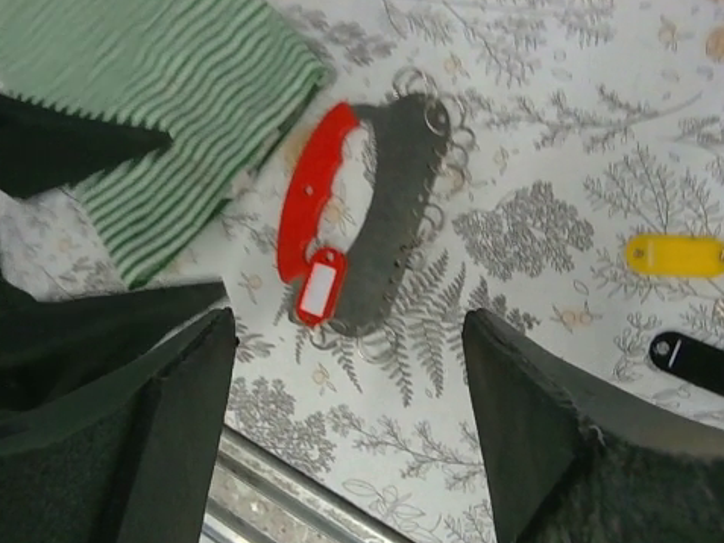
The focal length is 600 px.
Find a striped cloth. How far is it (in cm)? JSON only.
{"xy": [116, 17], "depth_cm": 42.8}
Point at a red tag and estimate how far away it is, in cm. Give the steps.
Position in the image: (328, 264)
Edge pixels: (308, 325), (334, 249)
Span in pixels = sqrt((334 - 308)**2 + (325 - 249)**2) = 80 px
True span ~ 4.9 cm
Depth = focal length * true span / span in pixels = 600 * 4.9 / 80 = 36.8 cm
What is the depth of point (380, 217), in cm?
35.8
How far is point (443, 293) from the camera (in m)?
0.343
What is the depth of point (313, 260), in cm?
36.5
